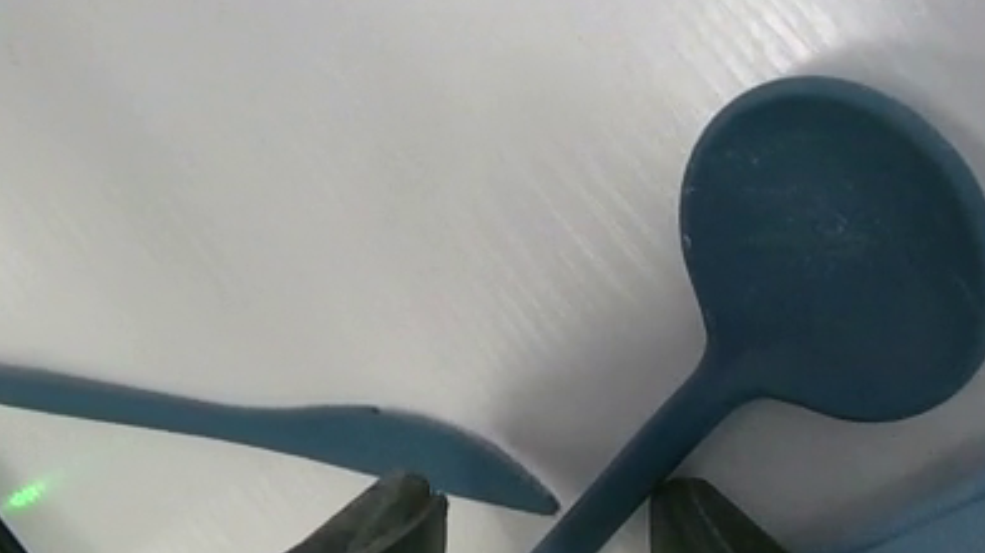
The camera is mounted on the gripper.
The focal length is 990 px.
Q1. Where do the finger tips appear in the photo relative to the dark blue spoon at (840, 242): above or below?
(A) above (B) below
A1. (B)

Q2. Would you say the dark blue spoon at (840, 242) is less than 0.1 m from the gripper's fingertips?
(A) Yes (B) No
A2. (A)

